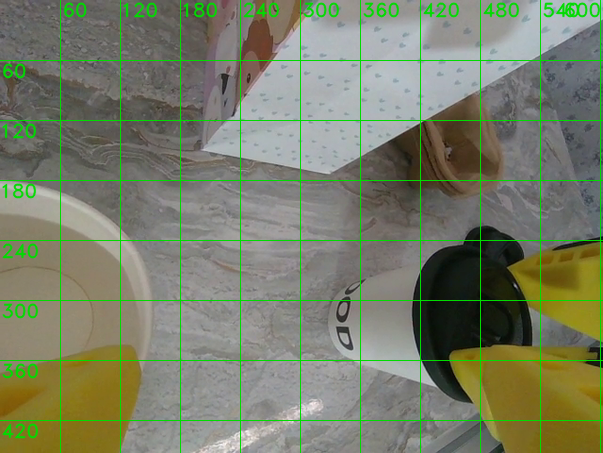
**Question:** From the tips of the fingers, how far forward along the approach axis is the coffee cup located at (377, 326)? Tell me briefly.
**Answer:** Estimated 0.115 m.

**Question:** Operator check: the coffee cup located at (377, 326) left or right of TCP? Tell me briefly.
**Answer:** I'd say right.

